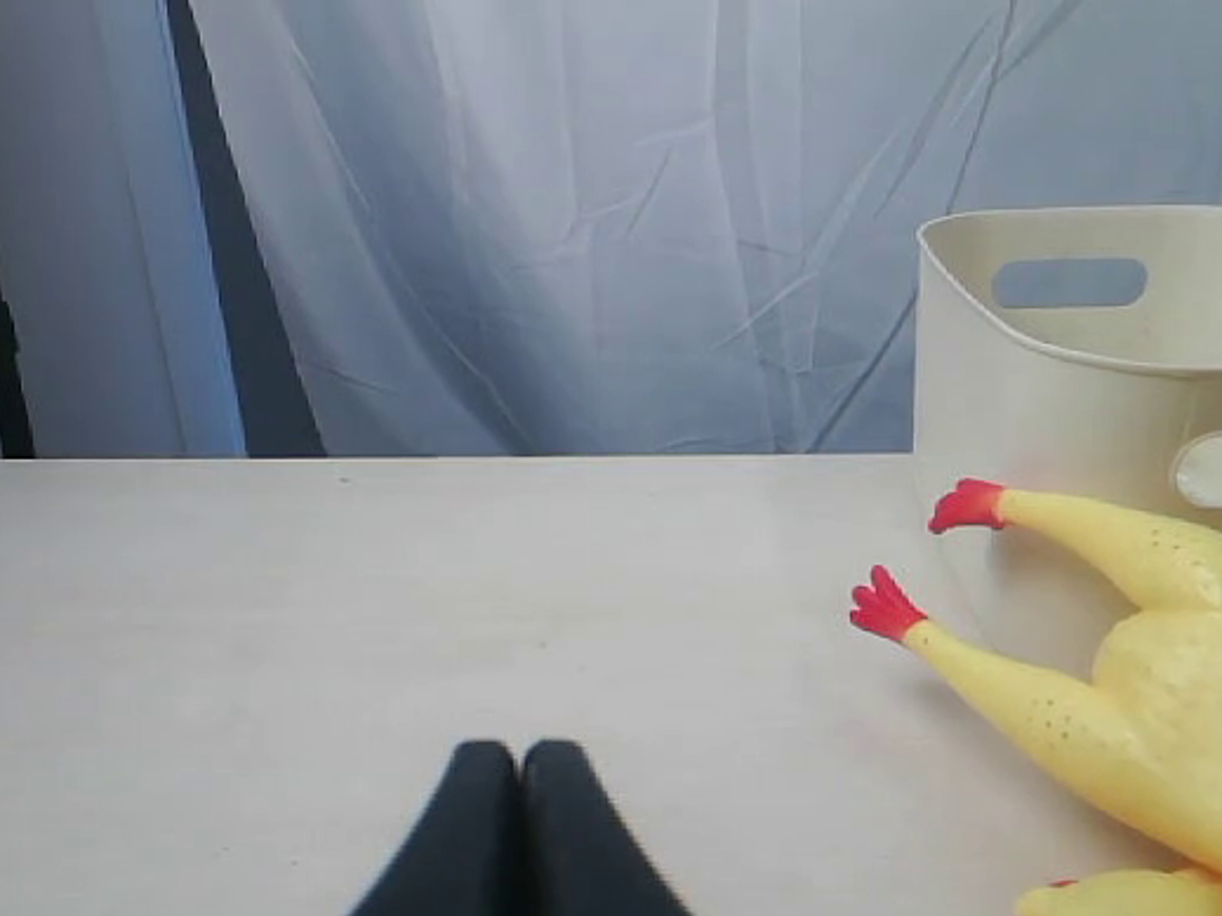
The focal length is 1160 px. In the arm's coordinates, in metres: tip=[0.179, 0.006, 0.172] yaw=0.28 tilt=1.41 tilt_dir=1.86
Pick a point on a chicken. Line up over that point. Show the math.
Chicken: pixel (1159, 742)
Going straight down, the gripper lands: below the picture
Error right in the picture ≈ 0.175 m
Error up in the picture ≈ 0.165 m
Picture right, in the arm's axes = (cos(yaw), sin(yaw)) = (cos(0.28), sin(0.28)) = (0.961, 0.276)
Picture up, in the arm's axes = (-sin(yaw), cos(yaw)) = (-0.276, 0.961)
Move = error right × picture right + error up × picture up = 0.175 × (0.961, 0.276) + 0.165 × (-0.276, 0.961) = (0.123, 0.207) m
Goal = tip + move = (0.179, 0.006) + (0.123, 0.207) = (0.302, 0.213) m
Length of the move = √(0.123² + 0.207²) = 0.241 m
Lined up before the move (within 0.02 m)? 0.241 ≥ 0.02, so no
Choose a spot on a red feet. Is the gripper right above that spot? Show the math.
Red feet: pixel (886, 613)
Going straight down, the gripper lands: below the picture
Error right in the picture ≈ 0.138 m
Error up in the picture ≈ 0.285 m
Picture right, in the arm's axes = (cos(yaw), sin(yaw)) = (cos(0.28), sin(0.28)) = (0.961, 0.276)
Picture up, in the arm's axes = (-sin(yaw), cos(yaw)) = (-0.276, 0.961)
Move = error right × picture right + error up × picture up = 0.138 × (0.961, 0.276) + 0.285 × (-0.276, 0.961) = (0.054, 0.312) m
Goal = tip + move = (0.179, 0.006) + (0.054, 0.312) = (0.233, 0.318) m
Length of the move = √(0.054² + 0.312²) = 0.317 m
Lined up (within 0.02 m)? 0.317 ≥ 0.02, so no
